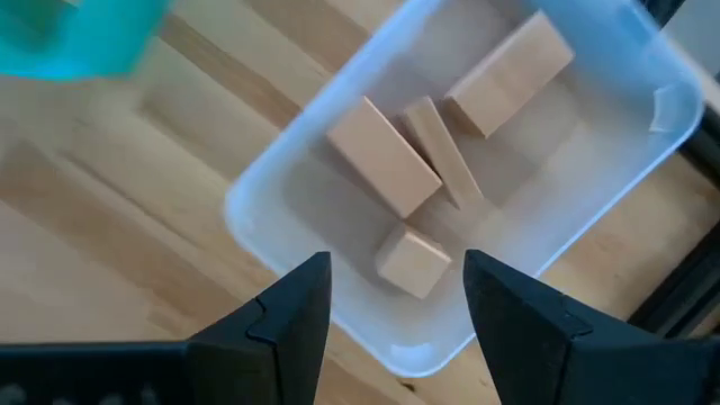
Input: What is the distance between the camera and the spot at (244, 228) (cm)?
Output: 17.0 centimetres
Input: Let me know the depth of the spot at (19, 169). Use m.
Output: 0.212 metres
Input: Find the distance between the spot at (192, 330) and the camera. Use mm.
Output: 237 millimetres
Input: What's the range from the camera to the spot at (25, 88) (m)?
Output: 0.205 metres
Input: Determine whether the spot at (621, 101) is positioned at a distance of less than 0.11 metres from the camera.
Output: No
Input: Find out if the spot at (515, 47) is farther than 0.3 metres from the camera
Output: No
